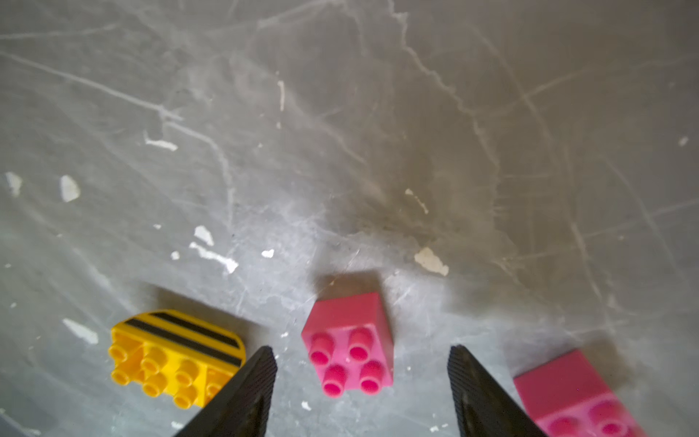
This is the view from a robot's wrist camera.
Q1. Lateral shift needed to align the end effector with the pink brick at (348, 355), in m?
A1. left 0.004

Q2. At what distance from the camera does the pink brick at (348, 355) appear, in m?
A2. 0.095

